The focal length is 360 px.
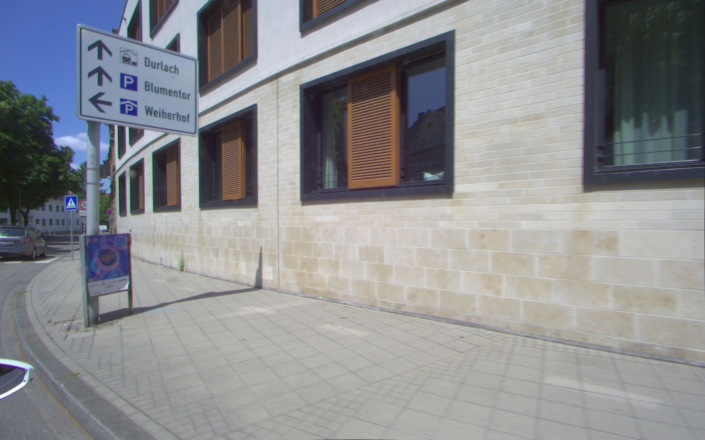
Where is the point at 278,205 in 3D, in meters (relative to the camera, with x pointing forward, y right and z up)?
(7.19, -1.47, 0.41)

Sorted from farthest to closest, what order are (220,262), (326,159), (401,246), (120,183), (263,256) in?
(120,183) → (220,262) → (263,256) → (326,159) → (401,246)

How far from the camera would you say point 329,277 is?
6.28m

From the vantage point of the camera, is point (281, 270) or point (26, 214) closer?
point (281, 270)

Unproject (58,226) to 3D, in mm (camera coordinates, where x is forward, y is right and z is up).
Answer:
(77461, -63245, 179)

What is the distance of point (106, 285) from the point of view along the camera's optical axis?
211 inches

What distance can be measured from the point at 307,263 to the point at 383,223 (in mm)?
1855

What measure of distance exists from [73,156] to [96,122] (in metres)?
51.3

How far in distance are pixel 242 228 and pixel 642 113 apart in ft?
23.8

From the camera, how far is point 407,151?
578 cm

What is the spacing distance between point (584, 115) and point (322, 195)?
3.96 m

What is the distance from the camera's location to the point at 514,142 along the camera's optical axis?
433 centimetres

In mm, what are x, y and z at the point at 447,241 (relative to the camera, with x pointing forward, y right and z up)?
(4868, 1278, -193)

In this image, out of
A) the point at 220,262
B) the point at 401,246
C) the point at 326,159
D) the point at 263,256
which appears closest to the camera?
the point at 401,246

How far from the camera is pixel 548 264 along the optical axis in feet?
13.5

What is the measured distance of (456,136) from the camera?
15.6 ft

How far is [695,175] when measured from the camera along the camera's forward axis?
131 inches

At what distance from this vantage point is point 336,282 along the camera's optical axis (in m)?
6.18

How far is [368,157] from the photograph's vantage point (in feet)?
19.4

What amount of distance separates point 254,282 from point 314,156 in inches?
121

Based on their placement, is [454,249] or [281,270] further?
[281,270]

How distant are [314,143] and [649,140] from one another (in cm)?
493
